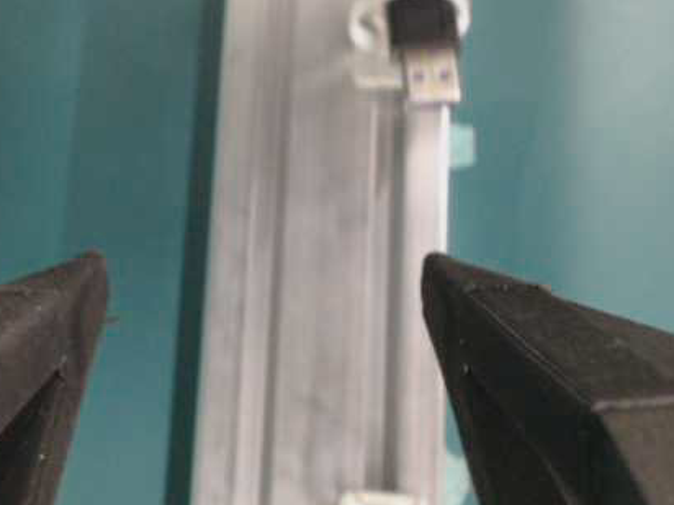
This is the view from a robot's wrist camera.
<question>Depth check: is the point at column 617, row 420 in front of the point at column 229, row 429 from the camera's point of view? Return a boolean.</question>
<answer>True</answer>
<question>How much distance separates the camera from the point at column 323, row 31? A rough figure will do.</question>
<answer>279 millimeters, roughly.</answer>
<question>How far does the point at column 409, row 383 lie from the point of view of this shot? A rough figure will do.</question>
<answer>259 millimeters from the camera.</answer>
